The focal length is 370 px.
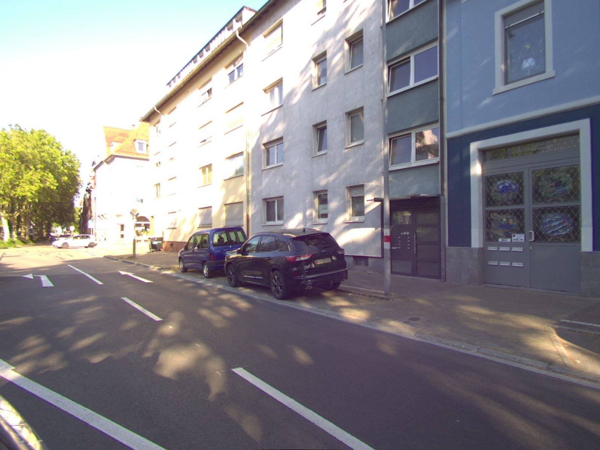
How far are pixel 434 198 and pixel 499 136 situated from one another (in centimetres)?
243

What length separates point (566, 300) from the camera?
7.67 metres

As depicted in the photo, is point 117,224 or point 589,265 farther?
point 117,224

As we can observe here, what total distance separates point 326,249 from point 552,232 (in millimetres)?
5384

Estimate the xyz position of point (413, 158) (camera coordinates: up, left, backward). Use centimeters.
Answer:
(208, -365, -1197)

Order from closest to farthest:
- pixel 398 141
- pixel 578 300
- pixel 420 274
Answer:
pixel 578 300 → pixel 420 274 → pixel 398 141

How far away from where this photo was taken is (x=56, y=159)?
61675 mm

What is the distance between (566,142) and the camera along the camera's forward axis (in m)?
8.64

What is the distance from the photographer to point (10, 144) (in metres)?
42.3

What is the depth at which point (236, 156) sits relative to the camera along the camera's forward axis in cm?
2178

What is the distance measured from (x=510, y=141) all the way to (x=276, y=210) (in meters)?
11.2

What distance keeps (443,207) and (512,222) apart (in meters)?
1.83

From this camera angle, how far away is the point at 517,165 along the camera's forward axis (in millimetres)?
9456

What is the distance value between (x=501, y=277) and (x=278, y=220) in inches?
426

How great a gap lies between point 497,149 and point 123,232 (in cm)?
4885

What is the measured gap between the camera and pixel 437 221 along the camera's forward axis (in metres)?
11.3

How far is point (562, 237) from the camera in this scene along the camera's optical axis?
863cm

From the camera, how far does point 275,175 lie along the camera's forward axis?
18.0m

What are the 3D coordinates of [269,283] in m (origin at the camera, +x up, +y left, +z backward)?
(-1.44, 0.78, -9.44)

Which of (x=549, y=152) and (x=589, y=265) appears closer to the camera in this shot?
(x=589, y=265)

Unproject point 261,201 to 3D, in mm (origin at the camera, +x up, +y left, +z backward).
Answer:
(1187, 1944, -19094)

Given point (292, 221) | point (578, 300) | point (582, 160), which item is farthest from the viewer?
point (292, 221)

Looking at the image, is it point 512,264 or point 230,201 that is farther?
point 230,201
